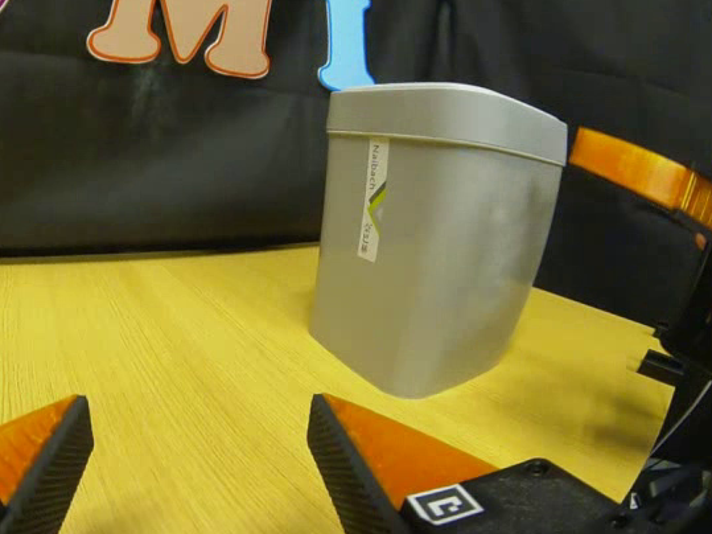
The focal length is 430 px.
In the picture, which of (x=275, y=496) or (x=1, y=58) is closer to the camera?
(x=275, y=496)

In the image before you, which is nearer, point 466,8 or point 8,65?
point 8,65

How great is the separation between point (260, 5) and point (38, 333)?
615 mm

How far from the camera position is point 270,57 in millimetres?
586

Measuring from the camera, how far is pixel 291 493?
0.228 meters

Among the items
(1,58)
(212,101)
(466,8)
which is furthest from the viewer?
(466,8)

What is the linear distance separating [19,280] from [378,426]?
49.9 cm

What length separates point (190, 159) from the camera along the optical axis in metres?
0.557

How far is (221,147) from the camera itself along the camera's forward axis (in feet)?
1.917

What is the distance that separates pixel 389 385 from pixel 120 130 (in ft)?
1.559

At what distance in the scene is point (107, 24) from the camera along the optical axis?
0.374 m

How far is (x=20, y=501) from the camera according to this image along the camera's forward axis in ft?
0.206

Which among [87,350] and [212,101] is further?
[212,101]

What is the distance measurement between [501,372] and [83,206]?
0.574 metres

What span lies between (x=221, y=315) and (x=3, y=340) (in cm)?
24.0

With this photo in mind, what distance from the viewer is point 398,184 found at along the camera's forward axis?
32.5cm

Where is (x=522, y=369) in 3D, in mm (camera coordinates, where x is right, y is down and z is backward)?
(198, 129, -446)

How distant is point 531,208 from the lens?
35.5cm

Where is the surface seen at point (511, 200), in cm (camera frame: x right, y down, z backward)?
(13.0, -5.5, -32.4)

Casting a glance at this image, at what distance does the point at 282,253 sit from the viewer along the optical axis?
74.3cm

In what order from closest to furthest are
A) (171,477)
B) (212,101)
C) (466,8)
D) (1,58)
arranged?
(171,477) < (1,58) < (212,101) < (466,8)

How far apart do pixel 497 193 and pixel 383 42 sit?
0.652 m

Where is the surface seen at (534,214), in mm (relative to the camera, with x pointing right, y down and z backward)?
(168, -47, -363)
